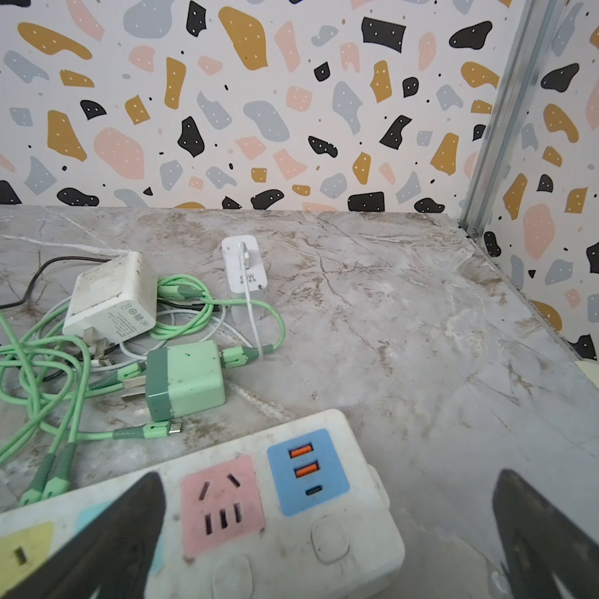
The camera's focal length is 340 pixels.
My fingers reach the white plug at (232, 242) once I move three inches to the left, zero inches up and eight inches forward.
